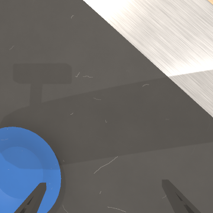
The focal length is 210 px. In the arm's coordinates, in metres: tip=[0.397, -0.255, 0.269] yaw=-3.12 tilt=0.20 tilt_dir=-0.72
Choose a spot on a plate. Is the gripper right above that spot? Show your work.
Plate: pixel (13, 170)
Where the gripper would land: (120, 134)
Error right in the picture ≈ -0.169 m
Error up in the picture ≈ -0.055 m
Picture right, in the arm's axes = (cos(yaw), sin(yaw)) = (cos(-3.12), sin(-3.12)) = (-1.000, -0.022)
Picture up, in the arm's axes = (-sin(yaw), cos(yaw)) = (0.022, -1.000)
Move = error right * picture right + error up * picture up = -0.169 * (-1.000, -0.022) + (-0.055) * (0.022, -1.000) = (0.168, 0.059) m
Goal = tip + move = (0.397, -0.255) + (0.168, 0.059) = (0.565, -0.196) m
Distance to move = sqrt(0.168^2 + 0.059^2) = 0.178 m
Lined up (within 0.02 m)? 0.178 >= 0.02, so no
